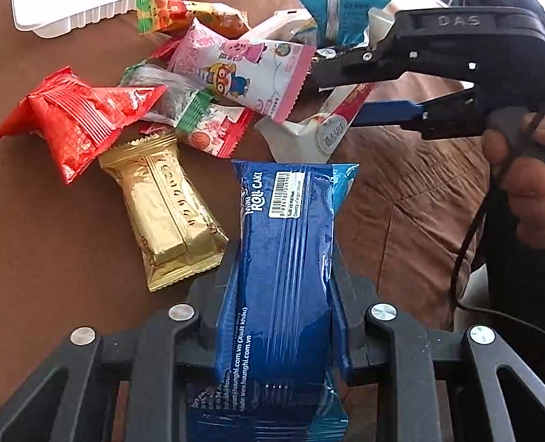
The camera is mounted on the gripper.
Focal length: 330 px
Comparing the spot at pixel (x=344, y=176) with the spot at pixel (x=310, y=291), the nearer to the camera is the spot at pixel (x=310, y=291).
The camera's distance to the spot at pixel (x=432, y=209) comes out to 26.1 cm.
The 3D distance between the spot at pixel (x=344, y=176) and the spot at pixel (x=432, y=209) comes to 18.1 cm.
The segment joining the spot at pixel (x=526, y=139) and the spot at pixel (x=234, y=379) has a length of 17.3 cm.
